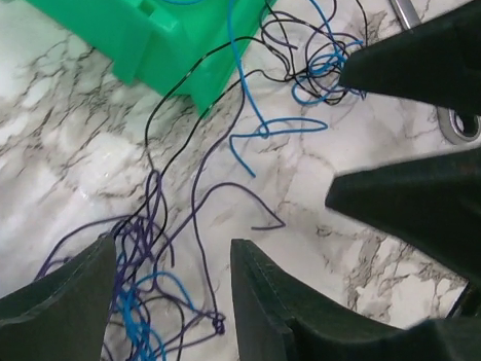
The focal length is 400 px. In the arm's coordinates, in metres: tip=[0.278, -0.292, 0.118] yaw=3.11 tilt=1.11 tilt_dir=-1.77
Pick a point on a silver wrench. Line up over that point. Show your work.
Silver wrench: at (460, 130)
Where the gripper would land: (131, 263)
Error right in the image ≈ 0.274 m
Error up in the image ≈ 0.114 m
Image right, in the arm's axes = (cos(yaw), sin(yaw)) = (cos(3.11), sin(3.11)) = (-1.000, 0.032)
Image up, in the arm's axes = (-sin(yaw), cos(yaw)) = (-0.032, -1.000)
Move = error right * image right + error up * image up = 0.274 * (-1.000, 0.032) + 0.114 * (-0.032, -1.000) = (-0.278, -0.105) m
New position = tip + move = (0.278, -0.292) + (-0.278, -0.105) = (0.000, -0.397) m
Length of the move = sqrt((-0.278)^2 + (-0.105)^2) = 0.297 m
Lined up already (within 0.02 m)? 0.297 >= 0.02, so no
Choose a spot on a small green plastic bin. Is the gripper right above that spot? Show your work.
Small green plastic bin: at (152, 37)
Where the gripper would land: (131, 263)
Error right in the image ≈ -0.004 m
Error up in the image ≈ 0.107 m
Image right, in the arm's axes = (cos(yaw), sin(yaw)) = (cos(3.11), sin(3.11)) = (-1.000, 0.032)
Image up, in the arm's axes = (-sin(yaw), cos(yaw)) = (-0.032, -1.000)
Move = error right * image right + error up * image up = -0.004 * (-1.000, 0.032) + 0.107 * (-0.032, -1.000) = (0.001, -0.107) m
New position = tip + move = (0.278, -0.292) + (0.001, -0.107) = (0.279, -0.399) m
Length of the move = sqrt(0.001^2 + (-0.107)^2) = 0.107 m
Lined up (within 0.02 m)? 0.107 >= 0.02, so no
